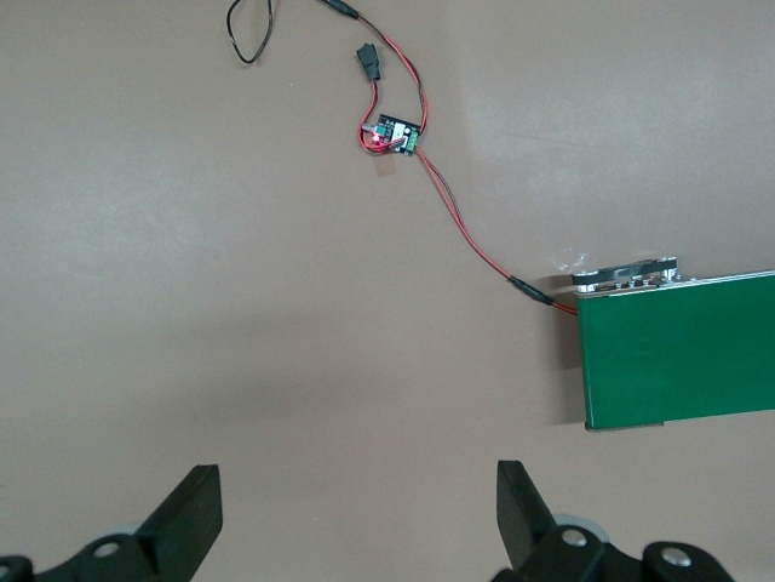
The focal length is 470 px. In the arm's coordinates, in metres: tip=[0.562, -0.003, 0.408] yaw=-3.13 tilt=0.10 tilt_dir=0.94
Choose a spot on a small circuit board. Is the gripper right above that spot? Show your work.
Small circuit board: at (389, 130)
Spot straight below the gripper: (402, 291)
Error right in the picture ≈ -0.012 m
Error up in the picture ≈ 0.188 m
Picture right, in the arm's axes = (cos(yaw), sin(yaw)) = (cos(-3.13), sin(-3.13)) = (-1.000, -0.012)
Picture up, in the arm's axes = (-sin(yaw), cos(yaw)) = (0.012, -1.000)
Move = error right · picture right + error up · picture up = -0.012 · (-1.000, -0.012) + 0.188 · (0.012, -1.000) = (0.014, -0.188) m
Target = tip + move = (0.562, -0.003) + (0.014, -0.188) = (0.576, -0.191) m
Distance to move = √(0.014² + (-0.188)²) = 0.189 m
Lined up (within 0.02 m)? 0.189 ≥ 0.02, so no
